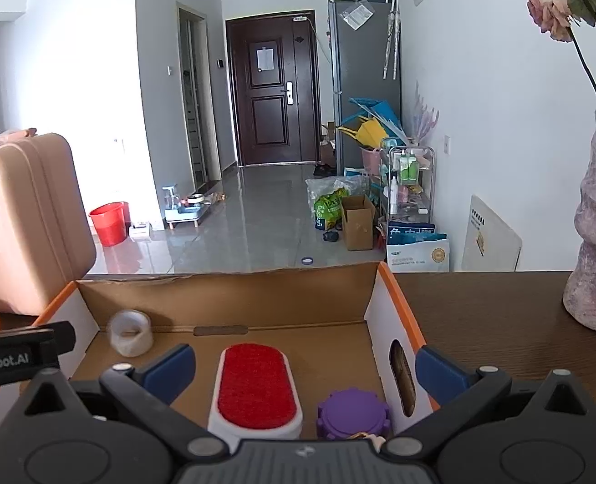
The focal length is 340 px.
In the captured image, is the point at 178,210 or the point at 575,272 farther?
the point at 178,210

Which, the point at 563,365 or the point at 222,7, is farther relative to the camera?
the point at 222,7

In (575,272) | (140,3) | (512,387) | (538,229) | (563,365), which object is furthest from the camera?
(140,3)

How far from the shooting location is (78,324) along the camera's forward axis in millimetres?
304

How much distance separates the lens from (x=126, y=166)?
2.49 meters

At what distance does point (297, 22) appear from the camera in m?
3.75

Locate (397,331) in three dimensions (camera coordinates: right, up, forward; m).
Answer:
(0.075, -0.067, 0.241)

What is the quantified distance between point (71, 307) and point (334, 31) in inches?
109.12

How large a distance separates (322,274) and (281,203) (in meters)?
2.82

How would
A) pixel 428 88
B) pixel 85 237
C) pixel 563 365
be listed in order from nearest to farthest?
pixel 563 365
pixel 85 237
pixel 428 88

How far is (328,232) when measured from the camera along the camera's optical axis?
2333 mm

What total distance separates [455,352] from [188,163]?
3346 millimetres

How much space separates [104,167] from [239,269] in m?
1.59

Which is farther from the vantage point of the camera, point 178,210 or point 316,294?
point 178,210

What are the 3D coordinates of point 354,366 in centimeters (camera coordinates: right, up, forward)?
(5.0, -10.9, 28.1)

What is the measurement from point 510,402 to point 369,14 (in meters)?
2.91

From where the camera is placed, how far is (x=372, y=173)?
247.8 centimetres

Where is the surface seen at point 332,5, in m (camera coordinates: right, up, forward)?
(0.261, 1.922, 2.244)

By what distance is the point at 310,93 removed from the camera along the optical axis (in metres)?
4.17

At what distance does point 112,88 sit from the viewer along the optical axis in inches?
87.05

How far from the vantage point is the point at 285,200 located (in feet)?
10.48

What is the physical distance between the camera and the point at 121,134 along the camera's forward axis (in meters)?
2.38

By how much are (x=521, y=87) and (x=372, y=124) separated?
159.9 centimetres
